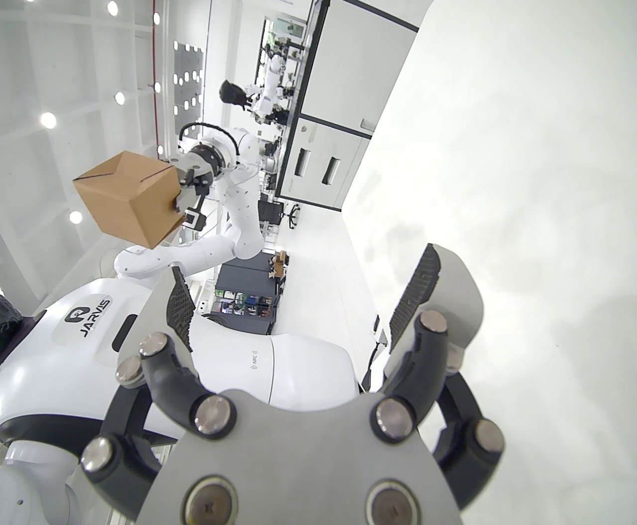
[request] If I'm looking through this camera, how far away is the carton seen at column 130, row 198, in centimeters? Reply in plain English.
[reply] The range from the camera to the carton seen at column 130, row 198 is 25.5 centimeters.
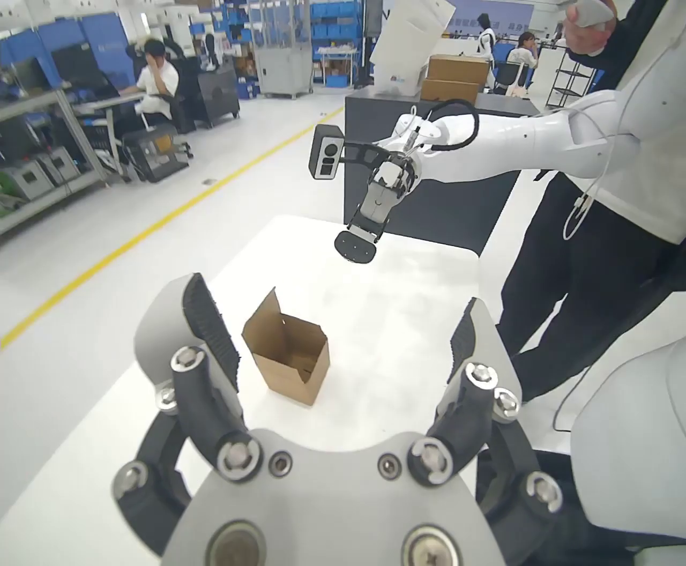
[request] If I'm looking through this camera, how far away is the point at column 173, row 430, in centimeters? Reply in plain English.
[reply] The range from the camera to the point at column 173, row 430 is 7.2 centimeters.
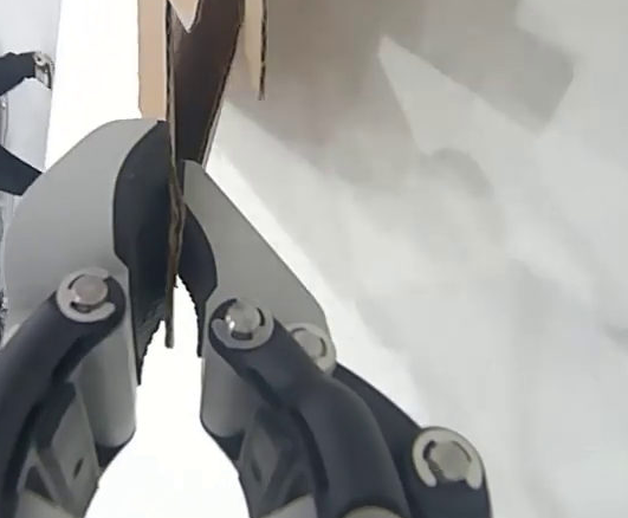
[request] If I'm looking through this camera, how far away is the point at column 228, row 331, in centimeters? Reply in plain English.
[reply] The range from the camera to the point at column 228, row 331 is 9.0 centimeters.
